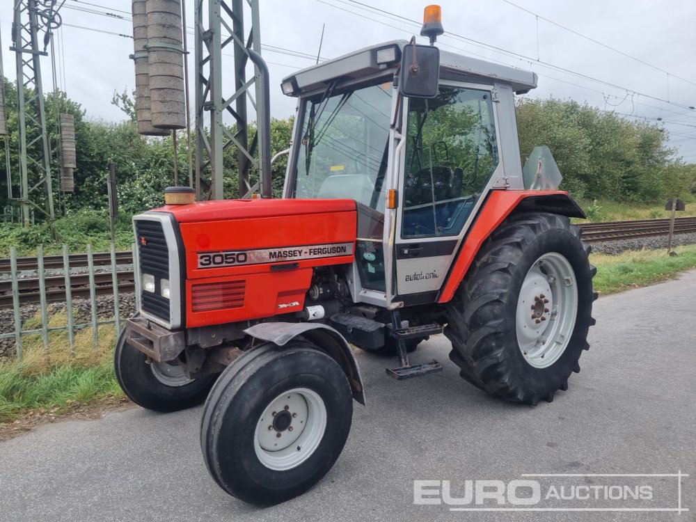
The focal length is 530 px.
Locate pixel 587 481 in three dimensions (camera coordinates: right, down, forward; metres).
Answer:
(1.41, 1.31, 3.12)

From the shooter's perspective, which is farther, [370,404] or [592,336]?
[592,336]

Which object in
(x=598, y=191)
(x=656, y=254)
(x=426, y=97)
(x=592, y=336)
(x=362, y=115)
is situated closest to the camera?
(x=426, y=97)

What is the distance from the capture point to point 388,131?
3.76 metres

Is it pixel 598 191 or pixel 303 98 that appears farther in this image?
pixel 598 191

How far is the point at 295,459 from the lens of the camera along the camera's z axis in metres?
3.04

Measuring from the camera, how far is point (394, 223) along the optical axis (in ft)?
11.9

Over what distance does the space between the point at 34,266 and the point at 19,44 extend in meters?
8.40

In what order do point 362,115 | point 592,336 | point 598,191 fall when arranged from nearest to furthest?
point 362,115 → point 592,336 → point 598,191

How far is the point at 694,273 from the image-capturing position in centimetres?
1067

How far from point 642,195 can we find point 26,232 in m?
36.8

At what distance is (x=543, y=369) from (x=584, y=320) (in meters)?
0.70

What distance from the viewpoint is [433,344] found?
586 centimetres

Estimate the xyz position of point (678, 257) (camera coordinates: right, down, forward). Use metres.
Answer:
(7.67, -0.09, 12.23)

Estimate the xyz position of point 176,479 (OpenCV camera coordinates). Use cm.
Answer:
(-102, 130, 314)

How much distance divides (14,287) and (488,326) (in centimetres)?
424

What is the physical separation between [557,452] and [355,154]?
8.22 ft

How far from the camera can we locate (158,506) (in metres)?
2.88

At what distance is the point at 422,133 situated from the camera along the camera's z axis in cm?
383

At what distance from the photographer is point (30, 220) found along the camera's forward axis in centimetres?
1571

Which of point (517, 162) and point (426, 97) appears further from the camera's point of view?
point (517, 162)

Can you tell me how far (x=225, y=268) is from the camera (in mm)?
3250

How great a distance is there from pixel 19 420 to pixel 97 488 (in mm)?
1381
